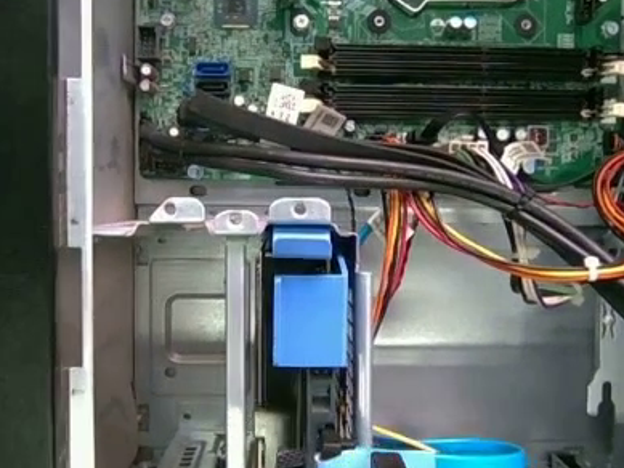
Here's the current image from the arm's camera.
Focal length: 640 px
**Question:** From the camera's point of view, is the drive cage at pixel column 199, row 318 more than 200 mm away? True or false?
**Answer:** True

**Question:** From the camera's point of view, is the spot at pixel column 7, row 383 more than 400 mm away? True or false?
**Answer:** False

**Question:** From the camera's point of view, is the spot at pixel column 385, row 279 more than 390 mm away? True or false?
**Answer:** False

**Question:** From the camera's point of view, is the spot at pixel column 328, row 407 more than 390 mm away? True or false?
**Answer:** False

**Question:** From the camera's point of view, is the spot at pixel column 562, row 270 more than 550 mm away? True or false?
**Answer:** False

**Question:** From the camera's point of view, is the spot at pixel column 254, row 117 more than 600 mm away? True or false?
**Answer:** False

